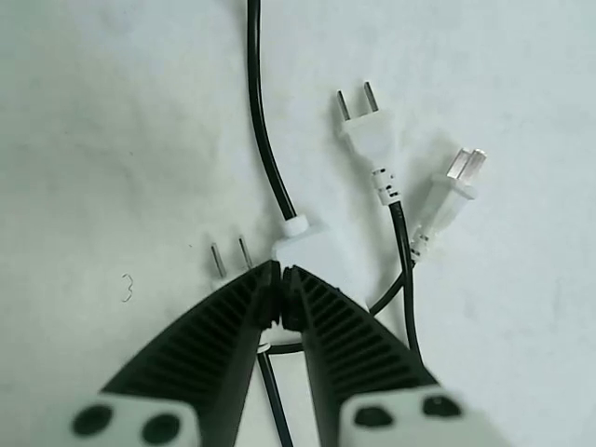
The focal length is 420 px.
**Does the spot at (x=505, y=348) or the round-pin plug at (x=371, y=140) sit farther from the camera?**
the spot at (x=505, y=348)

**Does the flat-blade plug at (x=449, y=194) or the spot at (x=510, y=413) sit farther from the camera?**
the spot at (x=510, y=413)

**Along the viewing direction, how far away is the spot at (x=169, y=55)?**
about 0.181 meters

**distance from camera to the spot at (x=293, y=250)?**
about 0.177 meters

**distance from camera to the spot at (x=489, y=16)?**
about 0.188 meters

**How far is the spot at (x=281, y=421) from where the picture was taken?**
about 0.204 meters

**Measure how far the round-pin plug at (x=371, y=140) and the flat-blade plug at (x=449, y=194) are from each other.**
about 0.041 meters

